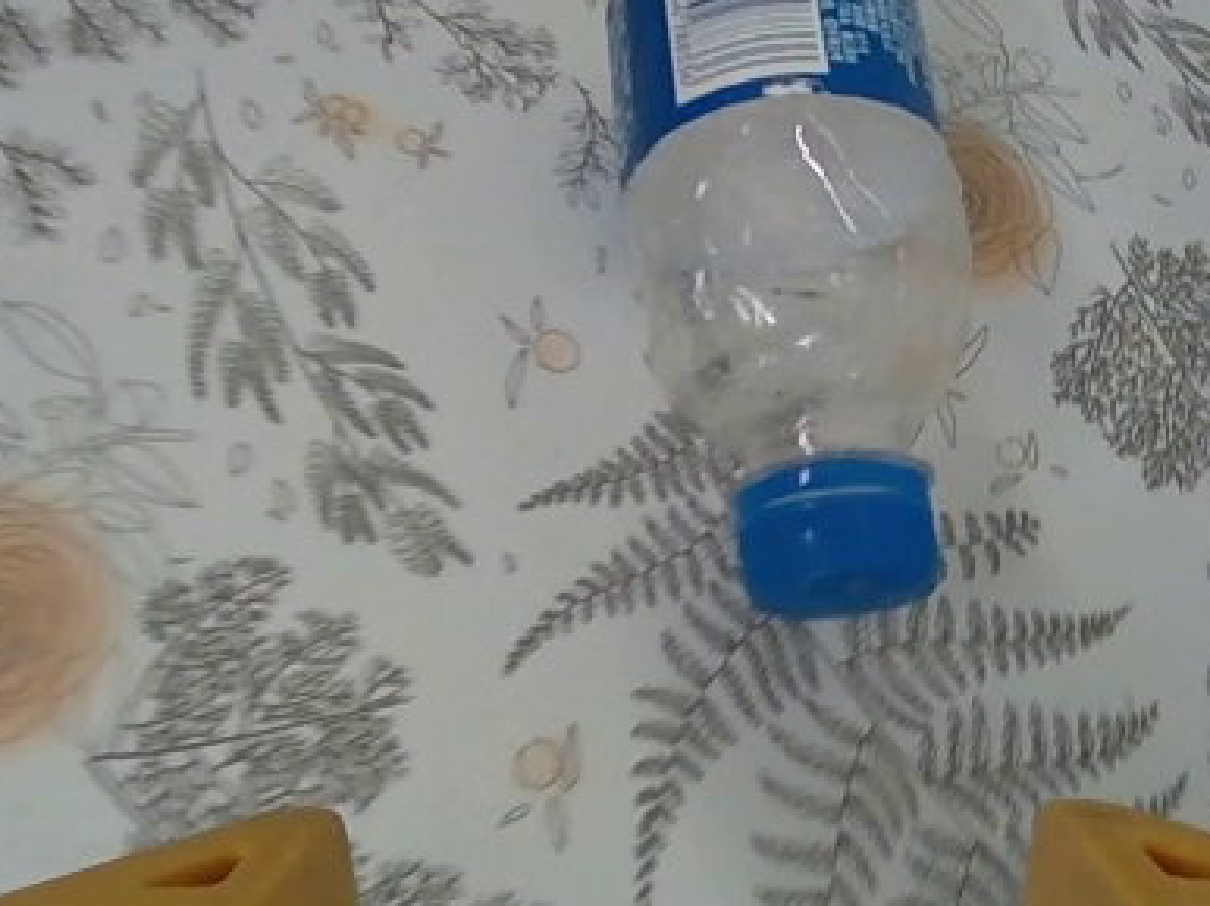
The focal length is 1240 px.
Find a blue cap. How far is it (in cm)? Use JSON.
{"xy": [838, 531], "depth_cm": 18.0}
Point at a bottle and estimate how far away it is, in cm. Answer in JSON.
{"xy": [794, 208], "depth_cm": 18.5}
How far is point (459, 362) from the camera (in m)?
0.223
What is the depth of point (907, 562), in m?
0.181
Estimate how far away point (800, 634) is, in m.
0.213
